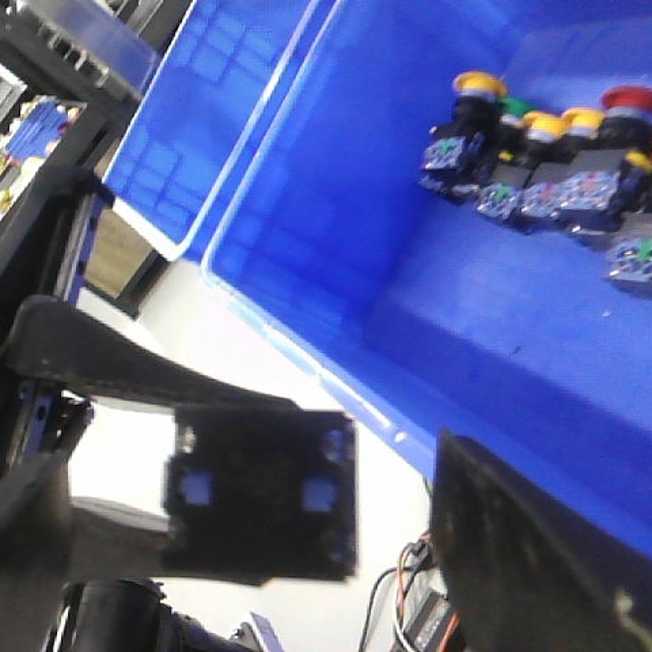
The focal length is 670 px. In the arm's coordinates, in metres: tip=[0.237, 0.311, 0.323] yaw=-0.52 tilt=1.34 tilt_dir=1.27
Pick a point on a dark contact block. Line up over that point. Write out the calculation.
Dark contact block: pixel (262, 496)
Going straight down, the gripper lands at: (259, 496)
Offset right in the picture ≈ 0.000 m
Offset up in the picture ≈ 0.001 m
Picture right, in the arm's axes = (cos(yaw), sin(yaw)) = (cos(-0.52), sin(-0.52)) = (0.868, -0.497)
Picture up, in the arm's axes = (-sin(yaw), cos(yaw)) = (0.497, 0.868)
Move = offset right × picture right + offset up × picture up = 0.000 × (0.868, -0.497) + 0.001 × (0.497, 0.868) = (0.000, 0.001) m
New position = tip + move = (0.237, 0.311) + (0.000, 0.001) = (0.237, 0.312) m
Length of the move = √(0.000² + 0.001²) = 0.001 m
Lined up before moving (within 0.02 m)? 0.001 < 0.02, so yes
